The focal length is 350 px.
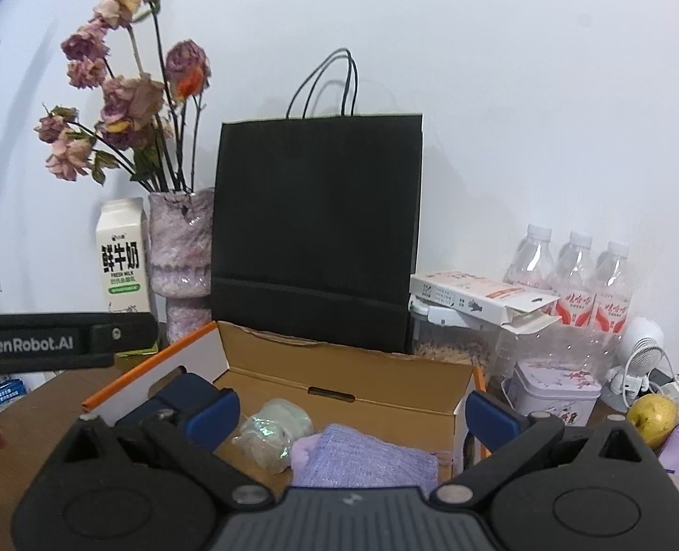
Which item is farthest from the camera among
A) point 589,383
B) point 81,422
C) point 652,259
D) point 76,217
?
point 76,217

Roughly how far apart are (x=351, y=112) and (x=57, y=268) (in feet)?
2.84

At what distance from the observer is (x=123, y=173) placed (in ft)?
1.94

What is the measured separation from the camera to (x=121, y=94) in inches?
11.82

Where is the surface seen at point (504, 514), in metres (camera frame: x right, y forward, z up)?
(0.027, 0.043, -0.039)

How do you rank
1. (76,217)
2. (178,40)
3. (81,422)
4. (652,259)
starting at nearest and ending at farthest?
(81,422) → (652,259) → (178,40) → (76,217)

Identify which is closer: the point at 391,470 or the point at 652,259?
the point at 391,470

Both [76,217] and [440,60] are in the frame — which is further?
[76,217]

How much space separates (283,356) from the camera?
41.3 cm

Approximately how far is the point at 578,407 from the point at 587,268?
18.8 centimetres

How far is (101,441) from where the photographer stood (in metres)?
0.06

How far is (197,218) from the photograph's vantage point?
1.410ft

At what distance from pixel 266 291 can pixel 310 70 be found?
1.076ft

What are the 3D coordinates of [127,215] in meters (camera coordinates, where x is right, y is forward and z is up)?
(-0.307, 0.433, 0.094)

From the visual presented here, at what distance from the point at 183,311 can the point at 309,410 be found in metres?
0.24

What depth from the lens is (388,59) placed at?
41.7 centimetres

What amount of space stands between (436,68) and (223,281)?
1.323 ft

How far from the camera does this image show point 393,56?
0.41 metres

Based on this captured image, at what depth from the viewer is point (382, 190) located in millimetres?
345

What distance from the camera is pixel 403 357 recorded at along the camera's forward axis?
0.37 m

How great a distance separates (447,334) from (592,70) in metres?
0.44

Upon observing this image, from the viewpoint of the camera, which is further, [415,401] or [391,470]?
[415,401]

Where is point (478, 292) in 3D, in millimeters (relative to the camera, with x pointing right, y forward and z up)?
(143, 341, -16)
